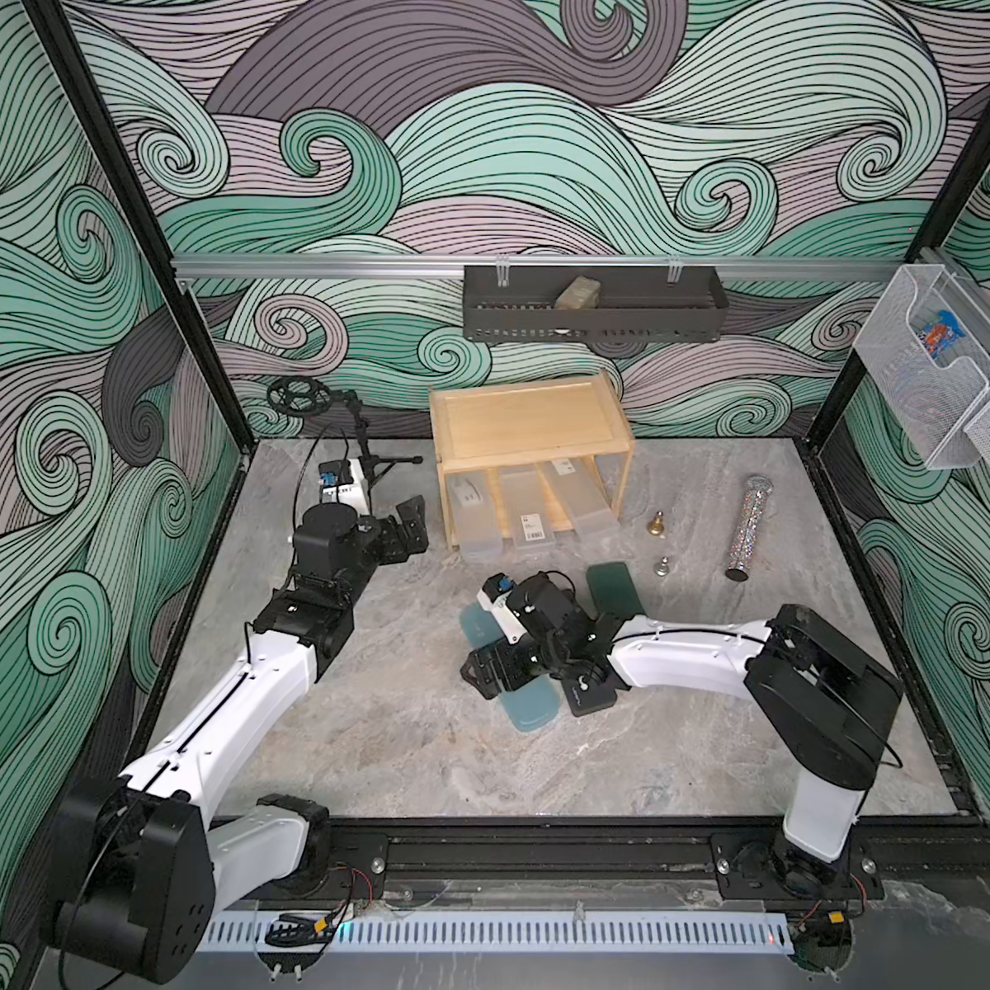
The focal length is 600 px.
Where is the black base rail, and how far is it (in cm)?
(920, 860), 76.1 cm
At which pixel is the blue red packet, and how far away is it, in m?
(940, 335), 0.852 m
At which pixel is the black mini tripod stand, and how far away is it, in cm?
(294, 395), 95.0 cm
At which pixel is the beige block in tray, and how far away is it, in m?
(581, 293), 0.928 m
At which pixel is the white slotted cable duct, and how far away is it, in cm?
(766, 933), 70.4 cm
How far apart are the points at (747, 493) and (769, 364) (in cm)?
25.7
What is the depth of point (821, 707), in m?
0.472
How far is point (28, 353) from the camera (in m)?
0.712
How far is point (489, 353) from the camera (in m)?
1.132
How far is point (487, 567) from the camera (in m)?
1.038
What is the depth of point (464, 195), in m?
0.903
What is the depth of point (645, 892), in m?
0.730
